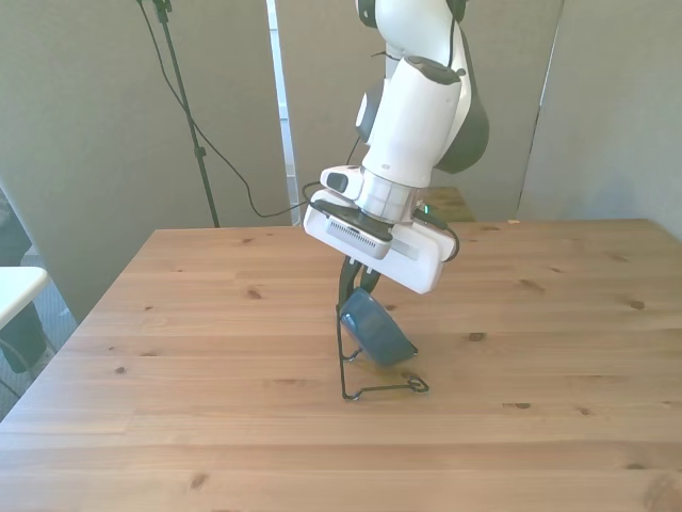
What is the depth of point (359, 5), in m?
0.80
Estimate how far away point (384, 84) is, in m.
0.53
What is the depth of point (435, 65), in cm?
46.7
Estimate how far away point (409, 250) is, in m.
0.52
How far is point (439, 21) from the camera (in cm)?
61.9
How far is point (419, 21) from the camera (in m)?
0.62
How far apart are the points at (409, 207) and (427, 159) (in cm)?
6.0
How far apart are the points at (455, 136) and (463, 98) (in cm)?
7.0
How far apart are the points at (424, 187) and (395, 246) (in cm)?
8.2
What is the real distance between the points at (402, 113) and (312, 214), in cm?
19.0
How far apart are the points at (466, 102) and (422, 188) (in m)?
0.16
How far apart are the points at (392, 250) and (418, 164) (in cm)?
11.3
